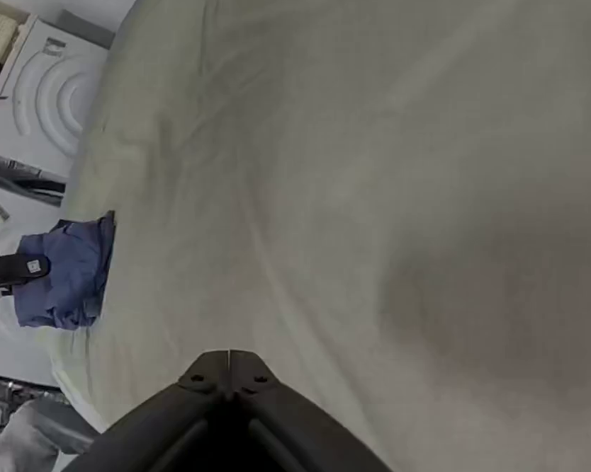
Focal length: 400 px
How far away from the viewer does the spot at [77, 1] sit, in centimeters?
Close to 118.1 centimeters.
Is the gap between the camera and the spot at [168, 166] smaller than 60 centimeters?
yep
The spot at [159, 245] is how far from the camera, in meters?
Estimated at 0.353 meters.
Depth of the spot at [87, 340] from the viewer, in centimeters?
Approximately 48.8 centimeters.
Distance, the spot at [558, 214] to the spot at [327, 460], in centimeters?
~10.4 centimeters
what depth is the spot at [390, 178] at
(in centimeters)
Its depth is about 17.4 centimeters.
